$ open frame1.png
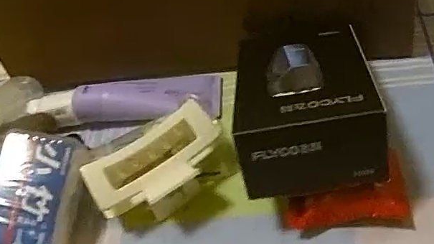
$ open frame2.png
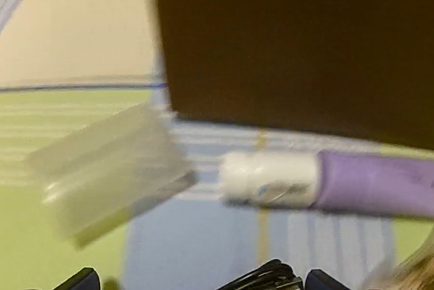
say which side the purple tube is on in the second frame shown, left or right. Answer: Right
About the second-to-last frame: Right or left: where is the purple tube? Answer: Left
